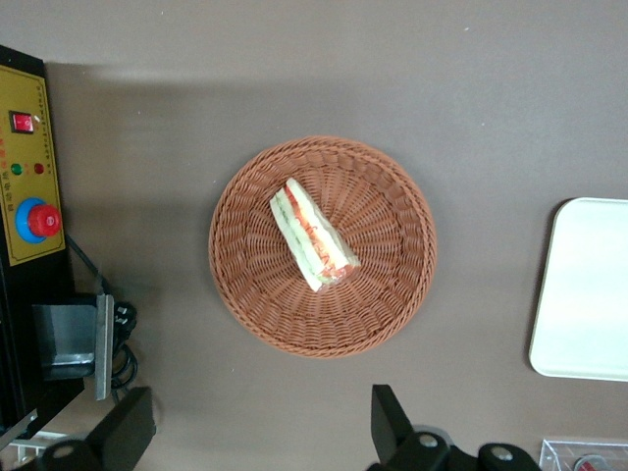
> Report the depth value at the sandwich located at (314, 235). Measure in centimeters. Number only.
44
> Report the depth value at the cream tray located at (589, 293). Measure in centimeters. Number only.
54
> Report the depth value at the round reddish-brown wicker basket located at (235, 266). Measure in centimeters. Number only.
53
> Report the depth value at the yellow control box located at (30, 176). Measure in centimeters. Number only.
48
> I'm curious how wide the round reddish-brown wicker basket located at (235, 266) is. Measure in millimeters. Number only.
292
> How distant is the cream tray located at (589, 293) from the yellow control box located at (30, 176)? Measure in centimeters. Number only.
77
